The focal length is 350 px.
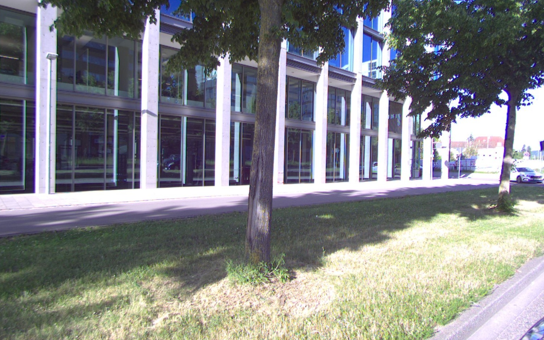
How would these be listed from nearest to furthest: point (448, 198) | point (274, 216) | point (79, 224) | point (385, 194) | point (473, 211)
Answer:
1. point (79, 224)
2. point (274, 216)
3. point (473, 211)
4. point (448, 198)
5. point (385, 194)

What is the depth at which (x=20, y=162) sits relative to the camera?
1277 centimetres

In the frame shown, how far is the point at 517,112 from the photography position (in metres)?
11.0

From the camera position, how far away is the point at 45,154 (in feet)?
38.1

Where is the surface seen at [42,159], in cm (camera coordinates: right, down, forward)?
(-787, -34, 1156)

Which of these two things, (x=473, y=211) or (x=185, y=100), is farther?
(x=185, y=100)

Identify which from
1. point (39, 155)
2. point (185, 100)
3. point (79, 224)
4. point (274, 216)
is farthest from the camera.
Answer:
point (185, 100)

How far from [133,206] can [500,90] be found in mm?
13717

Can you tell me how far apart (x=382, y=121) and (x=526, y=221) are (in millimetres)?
18975

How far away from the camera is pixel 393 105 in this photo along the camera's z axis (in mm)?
30942

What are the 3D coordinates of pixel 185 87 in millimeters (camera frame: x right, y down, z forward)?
(-4418, -4033, 17293)

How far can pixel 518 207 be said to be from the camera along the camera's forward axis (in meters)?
11.5

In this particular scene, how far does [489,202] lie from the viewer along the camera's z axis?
42.3 ft

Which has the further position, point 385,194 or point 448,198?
point 385,194

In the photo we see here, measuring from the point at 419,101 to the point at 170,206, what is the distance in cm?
894

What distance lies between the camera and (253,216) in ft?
28.7

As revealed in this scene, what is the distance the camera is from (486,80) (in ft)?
38.3

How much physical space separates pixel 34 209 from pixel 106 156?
6.50 m

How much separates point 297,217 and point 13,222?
20.5ft

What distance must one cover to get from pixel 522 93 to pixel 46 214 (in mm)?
16128

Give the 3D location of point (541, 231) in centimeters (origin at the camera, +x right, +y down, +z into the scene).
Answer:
(551, 120, 732)

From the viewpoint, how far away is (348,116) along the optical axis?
29.2 metres
